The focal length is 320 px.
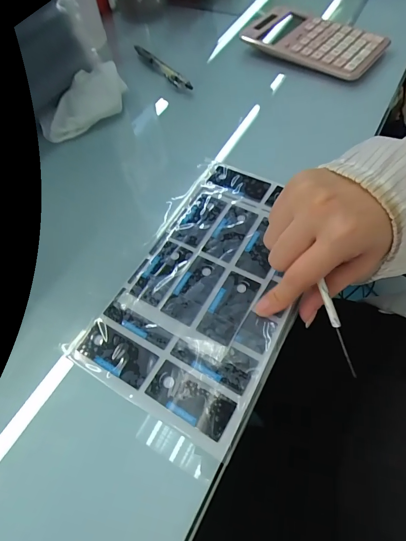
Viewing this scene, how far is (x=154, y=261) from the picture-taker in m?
0.279

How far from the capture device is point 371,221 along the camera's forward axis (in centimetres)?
19.4

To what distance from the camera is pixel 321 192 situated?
0.204m

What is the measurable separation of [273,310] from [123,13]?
1.961ft

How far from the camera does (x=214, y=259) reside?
276mm

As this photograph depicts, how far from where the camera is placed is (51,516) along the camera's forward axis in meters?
0.662

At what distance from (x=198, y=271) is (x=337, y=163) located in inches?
5.22

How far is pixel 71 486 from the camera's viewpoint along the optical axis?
2.369 feet

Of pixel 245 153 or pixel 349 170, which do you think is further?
pixel 245 153

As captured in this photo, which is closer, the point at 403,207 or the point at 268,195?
the point at 403,207

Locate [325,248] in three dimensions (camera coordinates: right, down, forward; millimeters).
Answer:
(77, -14, 200)

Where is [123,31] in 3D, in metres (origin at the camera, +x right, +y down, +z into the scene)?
(-0.142, -0.429, 0.575)

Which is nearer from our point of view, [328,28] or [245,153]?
[328,28]

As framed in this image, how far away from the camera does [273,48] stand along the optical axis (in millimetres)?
430

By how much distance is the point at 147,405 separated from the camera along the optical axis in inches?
8.67

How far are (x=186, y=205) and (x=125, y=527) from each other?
0.724 metres

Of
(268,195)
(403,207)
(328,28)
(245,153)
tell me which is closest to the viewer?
(403,207)

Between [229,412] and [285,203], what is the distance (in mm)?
148

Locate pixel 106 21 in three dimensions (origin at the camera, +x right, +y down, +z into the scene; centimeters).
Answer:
(-17.1, -44.3, 56.9)

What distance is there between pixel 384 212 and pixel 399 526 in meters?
0.356

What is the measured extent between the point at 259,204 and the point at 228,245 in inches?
2.24

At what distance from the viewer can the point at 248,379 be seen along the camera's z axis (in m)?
0.225

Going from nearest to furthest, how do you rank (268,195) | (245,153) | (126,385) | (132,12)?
(126,385) → (268,195) → (132,12) → (245,153)
